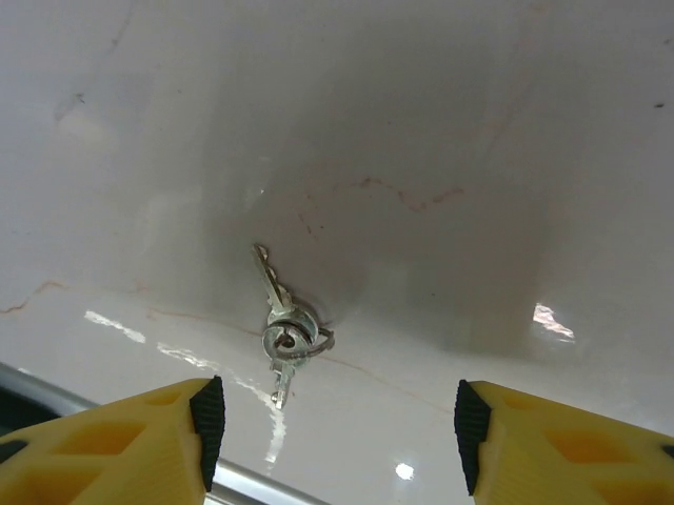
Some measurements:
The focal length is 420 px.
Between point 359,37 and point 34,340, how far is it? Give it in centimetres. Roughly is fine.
It's about 13 centimeters.

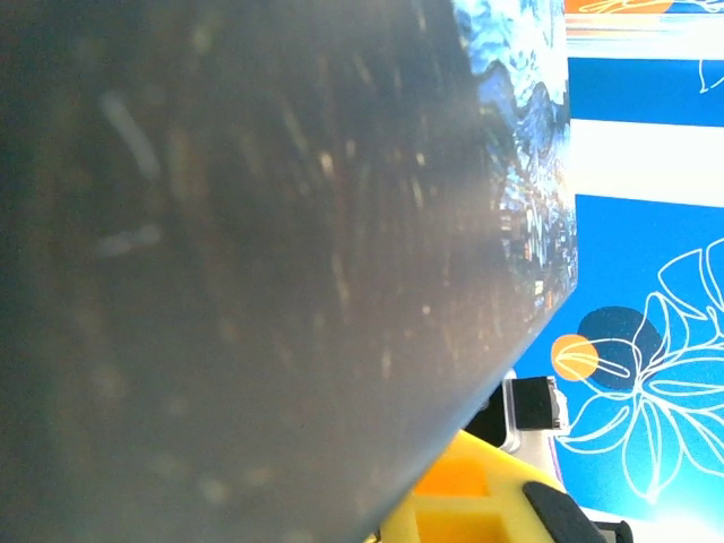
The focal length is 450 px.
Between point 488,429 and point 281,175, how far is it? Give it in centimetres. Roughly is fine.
It's about 18 centimeters.

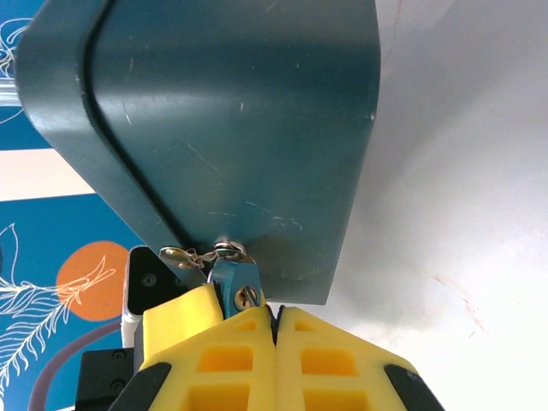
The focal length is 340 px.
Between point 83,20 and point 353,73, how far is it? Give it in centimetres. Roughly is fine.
It's about 6 centimeters.

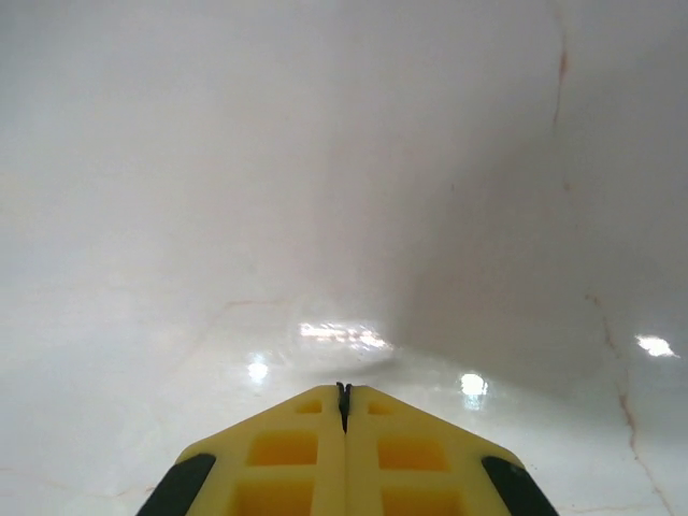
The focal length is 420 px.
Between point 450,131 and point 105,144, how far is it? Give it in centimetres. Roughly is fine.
It's about 10 centimeters.

